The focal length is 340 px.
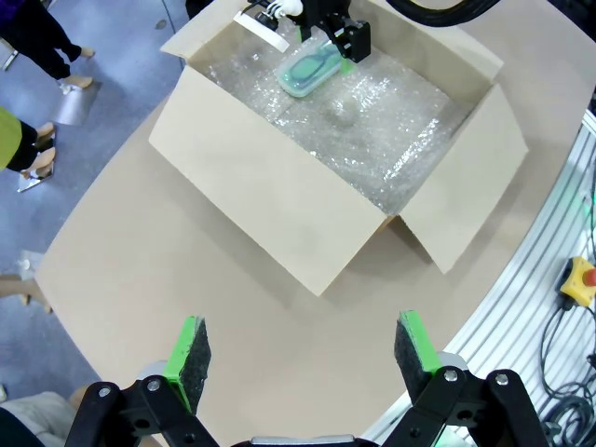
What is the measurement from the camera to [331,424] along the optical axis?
16.72 inches

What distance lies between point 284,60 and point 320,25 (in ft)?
0.433

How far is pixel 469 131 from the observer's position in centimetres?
36.5

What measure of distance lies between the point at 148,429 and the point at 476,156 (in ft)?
1.399

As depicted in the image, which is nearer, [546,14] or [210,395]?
[210,395]

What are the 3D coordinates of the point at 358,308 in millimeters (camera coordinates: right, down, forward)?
(83, 109, 448)

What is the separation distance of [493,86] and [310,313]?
40.8 cm

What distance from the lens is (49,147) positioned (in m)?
1.548

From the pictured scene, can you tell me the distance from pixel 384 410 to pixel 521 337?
13.68 inches

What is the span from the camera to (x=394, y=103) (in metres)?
0.482

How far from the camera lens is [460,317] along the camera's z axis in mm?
432

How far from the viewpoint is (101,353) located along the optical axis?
1.547 ft

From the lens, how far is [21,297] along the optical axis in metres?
1.376

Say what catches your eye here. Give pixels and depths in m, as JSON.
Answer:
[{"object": "case", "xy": [307, 69], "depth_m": 0.480}, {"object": "red emergency button", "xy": [579, 280], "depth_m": 0.500}]

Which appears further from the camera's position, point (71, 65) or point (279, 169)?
point (71, 65)

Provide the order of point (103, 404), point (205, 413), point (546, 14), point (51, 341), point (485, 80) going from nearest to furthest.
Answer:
point (103, 404) < point (485, 80) < point (205, 413) < point (546, 14) < point (51, 341)

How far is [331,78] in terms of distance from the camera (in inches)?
19.67

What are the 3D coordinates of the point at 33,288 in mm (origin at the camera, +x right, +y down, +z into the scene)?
(-1357, 306, 1343)
